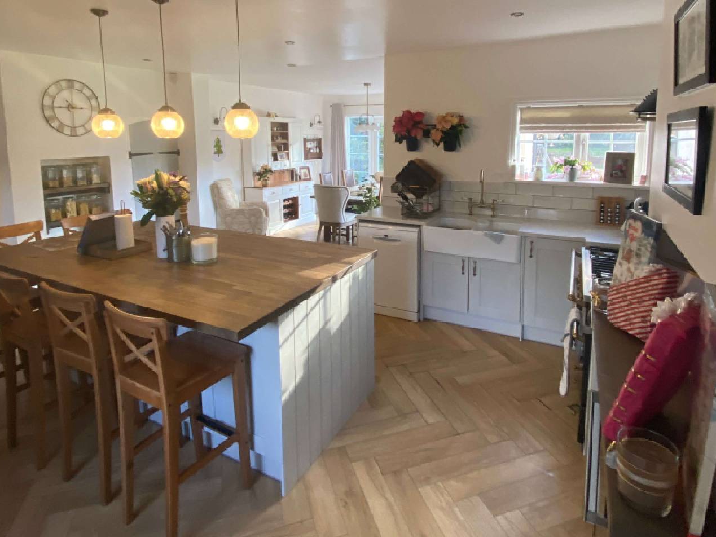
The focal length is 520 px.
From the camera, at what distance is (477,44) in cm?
433

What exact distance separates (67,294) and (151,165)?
16.1 feet

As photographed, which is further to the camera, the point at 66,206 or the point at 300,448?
the point at 66,206

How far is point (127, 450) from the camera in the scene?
2.20m

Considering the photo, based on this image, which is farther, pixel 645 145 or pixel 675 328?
pixel 645 145

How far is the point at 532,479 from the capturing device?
8.08ft

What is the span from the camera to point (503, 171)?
4527 millimetres

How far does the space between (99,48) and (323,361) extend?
12.8 feet

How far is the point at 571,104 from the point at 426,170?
4.29 ft

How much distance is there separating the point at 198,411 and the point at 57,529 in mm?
721

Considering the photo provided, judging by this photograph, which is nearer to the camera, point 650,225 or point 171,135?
point 650,225

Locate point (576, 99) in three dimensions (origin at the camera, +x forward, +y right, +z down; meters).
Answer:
(4.10, 1.75, -1.35)

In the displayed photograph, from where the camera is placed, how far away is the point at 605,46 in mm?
3920

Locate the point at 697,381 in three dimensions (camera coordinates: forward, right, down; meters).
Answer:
(1.14, 0.75, 0.25)

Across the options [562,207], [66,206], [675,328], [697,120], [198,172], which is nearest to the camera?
[675,328]

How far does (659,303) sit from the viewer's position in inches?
51.8

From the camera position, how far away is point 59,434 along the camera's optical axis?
9.43 ft

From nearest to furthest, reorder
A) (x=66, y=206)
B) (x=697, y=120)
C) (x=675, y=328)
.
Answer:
(x=675, y=328), (x=697, y=120), (x=66, y=206)

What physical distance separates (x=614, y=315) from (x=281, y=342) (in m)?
1.34

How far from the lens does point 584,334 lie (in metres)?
2.39

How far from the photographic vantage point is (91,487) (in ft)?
8.03

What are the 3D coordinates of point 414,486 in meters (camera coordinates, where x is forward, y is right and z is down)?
(2.44, 0.27, 1.04)

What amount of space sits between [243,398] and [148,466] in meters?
0.71
